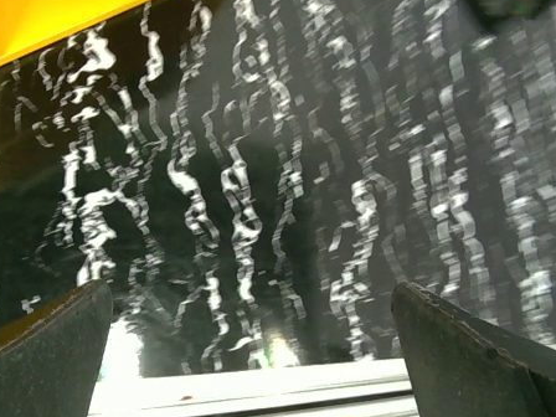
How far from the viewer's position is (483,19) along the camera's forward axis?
365 millimetres

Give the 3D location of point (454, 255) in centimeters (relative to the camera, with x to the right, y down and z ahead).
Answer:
(22.5, 6.0, 62.1)

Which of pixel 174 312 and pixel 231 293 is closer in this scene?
pixel 174 312

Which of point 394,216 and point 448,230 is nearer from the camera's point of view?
point 394,216

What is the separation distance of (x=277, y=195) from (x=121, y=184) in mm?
160

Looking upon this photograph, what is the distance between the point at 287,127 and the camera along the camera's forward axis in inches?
21.13

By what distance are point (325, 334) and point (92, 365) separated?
1.244ft

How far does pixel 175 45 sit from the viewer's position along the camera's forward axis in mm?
491

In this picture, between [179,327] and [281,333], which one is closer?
[179,327]

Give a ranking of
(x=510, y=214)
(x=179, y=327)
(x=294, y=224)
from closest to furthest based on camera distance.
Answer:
1. (x=179, y=327)
2. (x=294, y=224)
3. (x=510, y=214)

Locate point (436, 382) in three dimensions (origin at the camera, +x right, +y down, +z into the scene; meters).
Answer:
(0.038, 0.042, 0.116)

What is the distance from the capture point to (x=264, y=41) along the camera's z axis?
555 mm

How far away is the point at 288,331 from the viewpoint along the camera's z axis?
46.4 cm

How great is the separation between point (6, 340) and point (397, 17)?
0.711 meters

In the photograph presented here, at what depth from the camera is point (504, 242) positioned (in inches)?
26.95

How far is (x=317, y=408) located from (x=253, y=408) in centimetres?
7.0

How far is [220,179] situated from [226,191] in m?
0.013

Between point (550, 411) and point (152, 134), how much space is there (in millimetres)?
421

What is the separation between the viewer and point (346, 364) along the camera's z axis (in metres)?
0.488

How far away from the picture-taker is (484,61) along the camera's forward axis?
2.593 ft

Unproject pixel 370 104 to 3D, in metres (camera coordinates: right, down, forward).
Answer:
(0.116, -0.129, 0.618)

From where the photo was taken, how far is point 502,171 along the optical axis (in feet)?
2.391

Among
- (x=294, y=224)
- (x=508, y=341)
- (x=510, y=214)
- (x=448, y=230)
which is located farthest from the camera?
(x=510, y=214)
